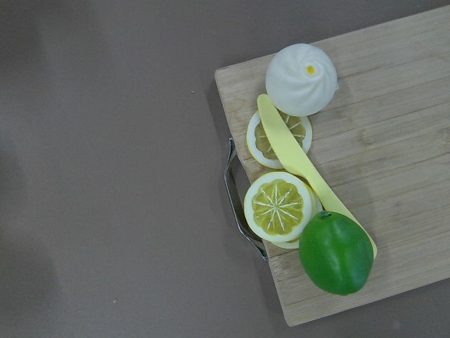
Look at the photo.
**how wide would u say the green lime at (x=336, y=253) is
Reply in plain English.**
5.7 cm wide.

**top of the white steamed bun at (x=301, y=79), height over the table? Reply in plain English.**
It reaches 5.5 cm.

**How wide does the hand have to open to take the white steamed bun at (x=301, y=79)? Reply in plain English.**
I'd put it at 5.6 cm.

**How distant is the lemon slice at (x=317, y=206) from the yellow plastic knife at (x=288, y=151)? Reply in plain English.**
Estimated: 5.4 cm.

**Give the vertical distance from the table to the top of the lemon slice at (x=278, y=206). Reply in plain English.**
It reaches 3.2 cm.

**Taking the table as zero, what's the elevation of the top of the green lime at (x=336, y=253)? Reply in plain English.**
Its top is 6.4 cm up.

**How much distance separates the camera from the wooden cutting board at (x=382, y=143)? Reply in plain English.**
It's about 29.6 cm away.

